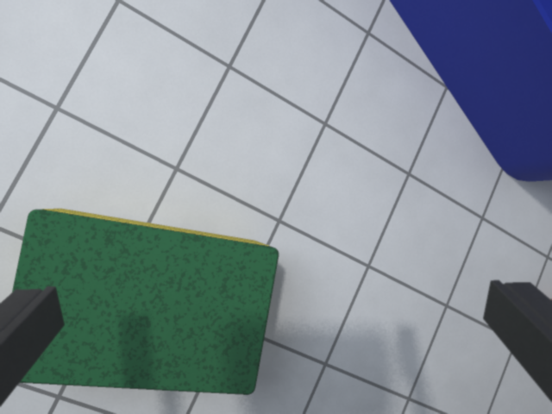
Operator: Is it the surface at column 135, row 176 or the surface at column 194, row 323 that's closer to the camera?
Robot: The surface at column 194, row 323
Operator: Is it the case that the sponge at pixel column 147, row 303 is closer to the camera than the surface at column 50, row 20? (Y/N)
Robot: Y
Operator: What is the depth value of the surface at column 87, row 36 in m?
Robot: 0.162 meters
Operator: Work out whether the surface at column 479, row 350 or the surface at column 34, row 28 is the more distant one.
Robot: The surface at column 479, row 350
Operator: Compute the depth of the surface at column 489, row 104 in camera coordinates. In m, please.
Robot: 0.197 meters
